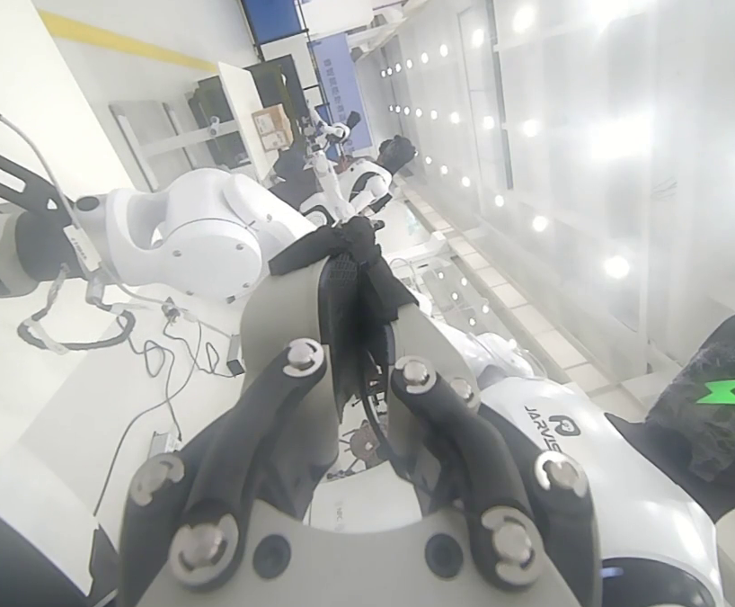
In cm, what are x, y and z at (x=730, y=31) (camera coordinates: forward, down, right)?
(312.9, -226.5, 300.9)

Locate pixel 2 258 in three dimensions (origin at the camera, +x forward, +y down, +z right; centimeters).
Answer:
(28.6, -3.4, -26.2)

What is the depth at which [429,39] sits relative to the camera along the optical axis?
21.308 feet

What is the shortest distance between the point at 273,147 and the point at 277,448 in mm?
2504

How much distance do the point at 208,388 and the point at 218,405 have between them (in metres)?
0.113

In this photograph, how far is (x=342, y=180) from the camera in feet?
8.285

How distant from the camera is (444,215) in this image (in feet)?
24.670

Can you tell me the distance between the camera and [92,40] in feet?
6.173

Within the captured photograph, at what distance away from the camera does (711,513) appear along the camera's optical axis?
50.5 cm

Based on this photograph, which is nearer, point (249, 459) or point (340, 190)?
point (249, 459)

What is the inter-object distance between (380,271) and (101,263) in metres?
0.266

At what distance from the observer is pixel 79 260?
0.967 ft

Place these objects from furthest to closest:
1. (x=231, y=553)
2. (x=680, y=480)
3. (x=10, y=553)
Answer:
(x=10, y=553), (x=680, y=480), (x=231, y=553)

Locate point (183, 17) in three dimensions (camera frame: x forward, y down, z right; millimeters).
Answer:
(3292, -2504, -1603)

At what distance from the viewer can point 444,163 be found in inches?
289.99

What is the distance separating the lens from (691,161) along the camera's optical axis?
372.9 centimetres

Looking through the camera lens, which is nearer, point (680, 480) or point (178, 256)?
point (178, 256)

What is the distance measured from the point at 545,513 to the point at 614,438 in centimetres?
51.7

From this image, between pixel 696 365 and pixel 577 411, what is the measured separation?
0.184m

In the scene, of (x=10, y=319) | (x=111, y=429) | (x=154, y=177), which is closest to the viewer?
(x=10, y=319)

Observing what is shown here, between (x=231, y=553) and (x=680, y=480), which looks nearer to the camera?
(x=231, y=553)

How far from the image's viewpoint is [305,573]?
6.4 centimetres

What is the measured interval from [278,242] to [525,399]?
39.3cm
